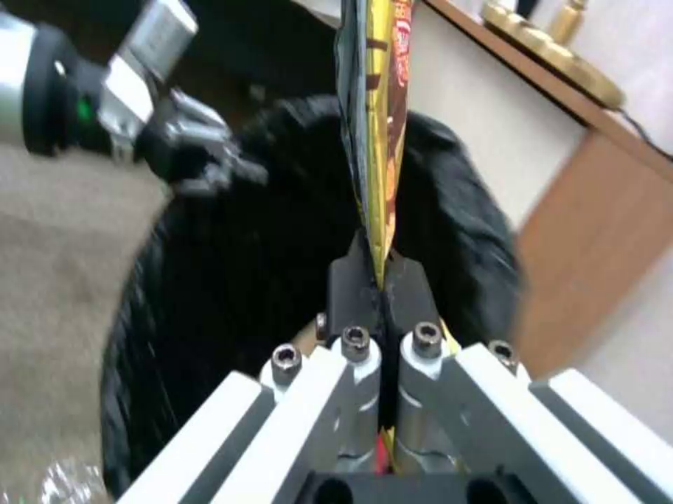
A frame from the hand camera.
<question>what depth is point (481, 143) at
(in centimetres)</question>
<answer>45.3</answer>
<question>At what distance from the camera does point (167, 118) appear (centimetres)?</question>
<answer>25.0</answer>
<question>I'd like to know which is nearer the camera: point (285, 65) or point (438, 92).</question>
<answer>point (438, 92)</answer>
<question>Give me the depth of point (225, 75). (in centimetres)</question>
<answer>67.9</answer>
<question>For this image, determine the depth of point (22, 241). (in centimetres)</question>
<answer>48.1</answer>
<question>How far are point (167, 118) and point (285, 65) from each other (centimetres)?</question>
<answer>48.6</answer>
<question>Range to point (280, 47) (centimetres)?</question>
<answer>66.6</answer>
